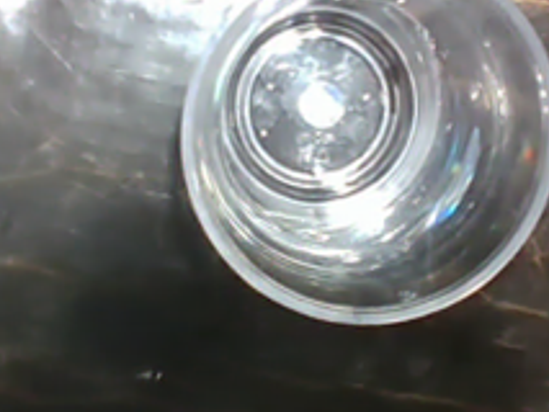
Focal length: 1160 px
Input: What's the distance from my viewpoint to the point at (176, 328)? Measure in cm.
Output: 41.7 cm
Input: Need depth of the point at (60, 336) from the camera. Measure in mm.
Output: 415 mm
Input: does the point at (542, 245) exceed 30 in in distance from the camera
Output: no
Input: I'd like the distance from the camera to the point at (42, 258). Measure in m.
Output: 0.410 m
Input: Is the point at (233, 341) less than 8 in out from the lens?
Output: no
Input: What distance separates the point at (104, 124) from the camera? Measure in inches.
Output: 15.9 in
